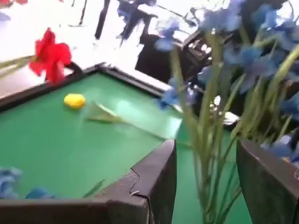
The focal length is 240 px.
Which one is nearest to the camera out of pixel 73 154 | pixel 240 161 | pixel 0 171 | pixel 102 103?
pixel 240 161

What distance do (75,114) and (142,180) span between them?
1.795 feet

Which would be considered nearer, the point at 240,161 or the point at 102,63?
the point at 240,161

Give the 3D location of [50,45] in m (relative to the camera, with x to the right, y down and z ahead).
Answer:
(-0.077, -0.052, 0.201)

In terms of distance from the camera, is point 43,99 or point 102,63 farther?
point 102,63

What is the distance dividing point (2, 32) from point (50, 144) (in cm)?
325.0

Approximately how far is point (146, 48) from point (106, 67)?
45.30 inches

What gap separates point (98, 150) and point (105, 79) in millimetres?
379

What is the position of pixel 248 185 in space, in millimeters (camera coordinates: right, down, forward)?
(37, 28, 86)

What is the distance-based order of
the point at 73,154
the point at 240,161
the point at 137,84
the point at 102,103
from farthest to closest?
the point at 137,84 → the point at 102,103 → the point at 73,154 → the point at 240,161

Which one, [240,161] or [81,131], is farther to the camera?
[81,131]

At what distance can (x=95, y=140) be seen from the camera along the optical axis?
528mm

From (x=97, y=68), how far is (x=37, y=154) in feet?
1.547

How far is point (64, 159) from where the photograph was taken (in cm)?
45.5

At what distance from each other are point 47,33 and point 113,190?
6.78 inches

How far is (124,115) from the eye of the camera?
0.663m

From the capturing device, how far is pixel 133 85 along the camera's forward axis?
0.854 m

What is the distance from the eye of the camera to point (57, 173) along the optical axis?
419 millimetres

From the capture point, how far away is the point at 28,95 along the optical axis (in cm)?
57.4

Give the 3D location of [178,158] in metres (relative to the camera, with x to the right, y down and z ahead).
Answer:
(0.070, 0.110, 0.570)

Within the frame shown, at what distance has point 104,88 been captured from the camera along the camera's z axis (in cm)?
77.0

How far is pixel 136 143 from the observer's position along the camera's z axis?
56.8cm

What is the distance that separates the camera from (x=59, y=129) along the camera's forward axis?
52.4 cm
